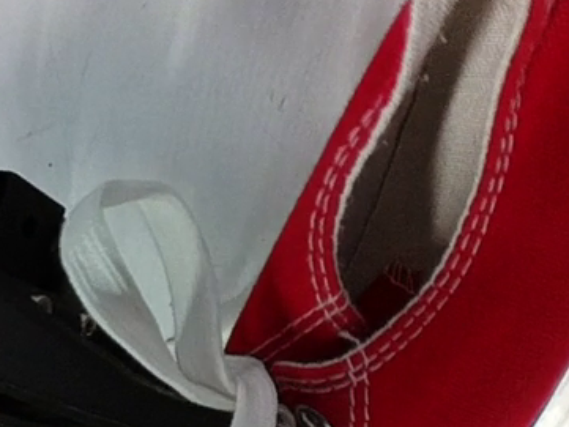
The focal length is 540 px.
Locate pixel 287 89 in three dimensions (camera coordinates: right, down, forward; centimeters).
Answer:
(0.2, -3.9, 17.0)

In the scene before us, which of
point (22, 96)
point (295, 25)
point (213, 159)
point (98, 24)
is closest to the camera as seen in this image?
point (295, 25)

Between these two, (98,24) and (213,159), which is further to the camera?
(98,24)

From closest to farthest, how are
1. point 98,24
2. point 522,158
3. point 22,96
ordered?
point 522,158
point 98,24
point 22,96

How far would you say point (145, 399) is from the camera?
0.09 meters

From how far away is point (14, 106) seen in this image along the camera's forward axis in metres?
0.28

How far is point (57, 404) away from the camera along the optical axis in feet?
0.29

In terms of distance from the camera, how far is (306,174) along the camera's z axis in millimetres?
170

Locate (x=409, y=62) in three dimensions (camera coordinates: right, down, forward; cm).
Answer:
(1.9, -2.2, 7.7)

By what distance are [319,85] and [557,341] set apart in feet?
0.34

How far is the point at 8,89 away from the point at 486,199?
28.7cm

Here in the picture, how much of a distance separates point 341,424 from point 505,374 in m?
0.03

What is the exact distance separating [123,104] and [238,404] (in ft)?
0.53

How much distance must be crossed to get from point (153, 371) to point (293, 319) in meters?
0.03

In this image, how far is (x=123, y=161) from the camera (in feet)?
0.74

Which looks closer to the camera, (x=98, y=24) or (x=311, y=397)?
(x=311, y=397)

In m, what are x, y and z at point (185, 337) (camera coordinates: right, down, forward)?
(-0.019, 0.024, 0.102)

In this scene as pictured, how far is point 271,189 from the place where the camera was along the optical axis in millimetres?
180

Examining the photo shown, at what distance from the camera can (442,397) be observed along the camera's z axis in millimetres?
99

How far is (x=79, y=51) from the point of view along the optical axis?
0.24m

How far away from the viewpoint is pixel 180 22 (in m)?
0.19

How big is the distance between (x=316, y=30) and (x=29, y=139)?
0.19 m

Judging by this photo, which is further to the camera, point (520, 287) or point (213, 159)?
point (213, 159)
